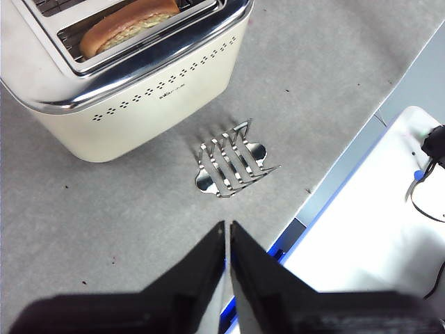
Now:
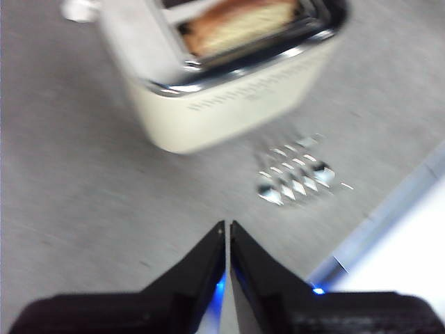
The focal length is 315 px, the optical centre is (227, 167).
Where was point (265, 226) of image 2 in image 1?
[210, 220]
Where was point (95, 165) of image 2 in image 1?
[14, 188]
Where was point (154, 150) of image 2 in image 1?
[79, 161]
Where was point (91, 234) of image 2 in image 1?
[23, 264]
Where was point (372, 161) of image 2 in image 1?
[308, 135]
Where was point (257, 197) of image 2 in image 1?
[196, 191]
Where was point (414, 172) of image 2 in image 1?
[350, 140]
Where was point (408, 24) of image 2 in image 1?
out of view
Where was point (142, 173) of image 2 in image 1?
[69, 188]
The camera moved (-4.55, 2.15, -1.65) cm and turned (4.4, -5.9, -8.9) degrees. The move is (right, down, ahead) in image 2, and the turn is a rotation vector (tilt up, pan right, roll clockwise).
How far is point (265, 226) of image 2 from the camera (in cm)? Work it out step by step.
Same point in image 1: (210, 220)
Lens distortion: small
Without the rotation = (210, 220) rotated by (-4.4, 5.9, 8.9) degrees = (232, 244)
Disparity in x = 232 − 265 = -33 px
Pixels from centre = 232 − 227 = 5 px
Depth = (focal length × move right − pixels from centre × move ahead) / disparity = (315 × (-4.55) − 5 × (-1.65)) / (-33) = (-1433.25 − (-8.25)) / (-33) = -1425 / (-33) = 43.2 cm
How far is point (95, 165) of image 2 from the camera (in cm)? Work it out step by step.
Same point in image 1: (14, 188)
Lens distortion: small
Without the rotation = (14, 188) rotated by (-4.4, 5.9, 8.9) degrees = (55, 181)
Disparity in x = 55 − 95 = -40 px
Pixels from centre = 55 − 227 = -172 px
Depth = (focal length × move right − pixels from centre × move ahead) / disparity = (315 × (-4.55) − (-172) × (-1.65)) / (-40) = (-1433.25 − 283.8) / (-40) = -1717.05 / (-40) = 42.9 cm
